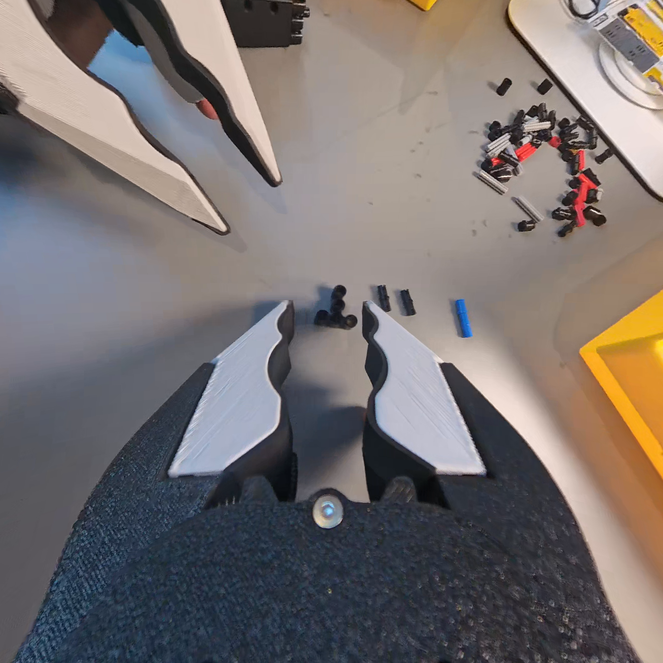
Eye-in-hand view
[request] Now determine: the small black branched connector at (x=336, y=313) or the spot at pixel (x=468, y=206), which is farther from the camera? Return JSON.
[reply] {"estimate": "spot at pixel (x=468, y=206)"}
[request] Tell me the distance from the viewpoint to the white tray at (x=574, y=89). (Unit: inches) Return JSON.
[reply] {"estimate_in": 9.0}
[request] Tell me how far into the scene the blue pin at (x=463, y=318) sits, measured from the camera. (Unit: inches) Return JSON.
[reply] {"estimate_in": 6.6}
